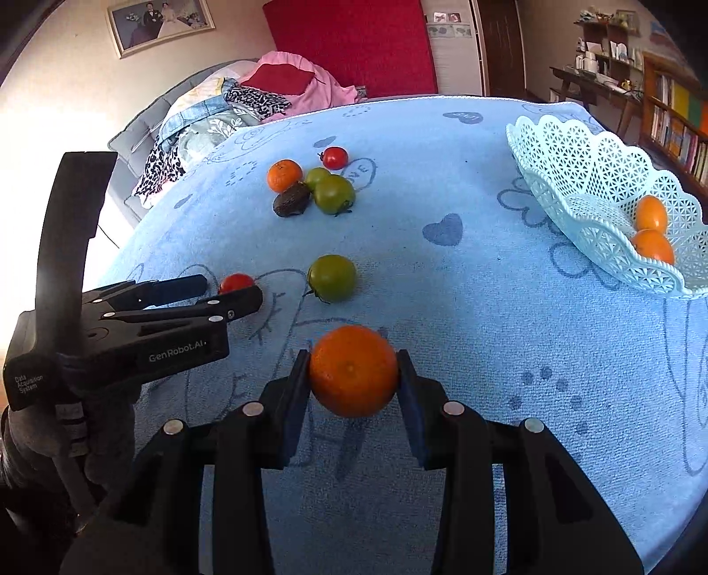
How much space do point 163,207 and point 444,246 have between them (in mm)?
444

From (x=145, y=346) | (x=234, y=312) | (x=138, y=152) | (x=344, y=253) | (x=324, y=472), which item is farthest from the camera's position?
(x=138, y=152)

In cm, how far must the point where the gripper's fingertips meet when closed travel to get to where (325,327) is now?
4.4

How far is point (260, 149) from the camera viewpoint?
1.296 feet

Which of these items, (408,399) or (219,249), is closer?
(408,399)

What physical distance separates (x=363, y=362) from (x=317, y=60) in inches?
136.65

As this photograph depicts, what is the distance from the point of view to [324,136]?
0.363 metres

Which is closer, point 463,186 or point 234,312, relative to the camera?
point 234,312

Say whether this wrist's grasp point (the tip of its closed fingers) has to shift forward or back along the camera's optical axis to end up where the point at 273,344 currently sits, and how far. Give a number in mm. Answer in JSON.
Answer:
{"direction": "forward", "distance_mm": 39}

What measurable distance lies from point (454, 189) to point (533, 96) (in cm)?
501.5

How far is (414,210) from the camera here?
0.214 m

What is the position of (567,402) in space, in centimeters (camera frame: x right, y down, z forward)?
(11.1, 5.7, 9.7)

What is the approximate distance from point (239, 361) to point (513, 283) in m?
0.185

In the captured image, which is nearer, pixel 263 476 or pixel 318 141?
pixel 263 476

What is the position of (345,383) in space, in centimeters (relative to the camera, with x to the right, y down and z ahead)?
(-0.2, 3.5, 9.8)

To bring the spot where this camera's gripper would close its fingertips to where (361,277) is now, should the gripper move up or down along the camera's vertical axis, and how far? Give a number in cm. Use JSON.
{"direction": "up", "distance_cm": 4.5}

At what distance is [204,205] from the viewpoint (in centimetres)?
31.9

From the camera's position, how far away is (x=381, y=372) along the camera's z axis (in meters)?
0.101

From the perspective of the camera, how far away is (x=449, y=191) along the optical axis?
219mm

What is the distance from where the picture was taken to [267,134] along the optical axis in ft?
1.446

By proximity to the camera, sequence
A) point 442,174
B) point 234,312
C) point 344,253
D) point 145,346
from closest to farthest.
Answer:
point 145,346, point 234,312, point 344,253, point 442,174

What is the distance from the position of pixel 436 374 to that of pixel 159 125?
79.63 inches

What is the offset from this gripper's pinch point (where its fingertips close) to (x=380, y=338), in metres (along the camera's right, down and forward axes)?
(0.011, -0.017, -0.018)

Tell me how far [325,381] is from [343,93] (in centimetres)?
227.1

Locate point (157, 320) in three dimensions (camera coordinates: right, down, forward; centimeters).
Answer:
(-9.9, 1.6, 11.4)

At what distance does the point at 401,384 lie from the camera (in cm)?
10.2

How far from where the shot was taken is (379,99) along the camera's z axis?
1.840 m
